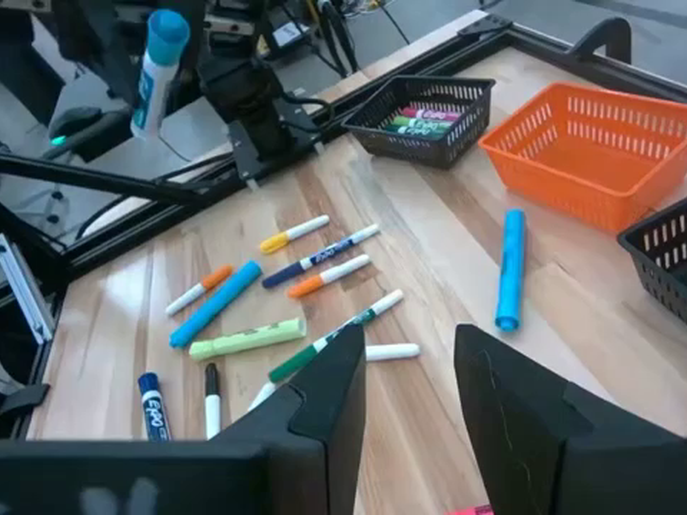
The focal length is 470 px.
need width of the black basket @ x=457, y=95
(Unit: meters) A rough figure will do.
0.17
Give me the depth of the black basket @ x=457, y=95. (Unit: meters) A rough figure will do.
0.55
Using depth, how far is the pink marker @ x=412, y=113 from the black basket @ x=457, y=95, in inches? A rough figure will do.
3
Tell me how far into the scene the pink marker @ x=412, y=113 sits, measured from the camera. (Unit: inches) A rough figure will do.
23
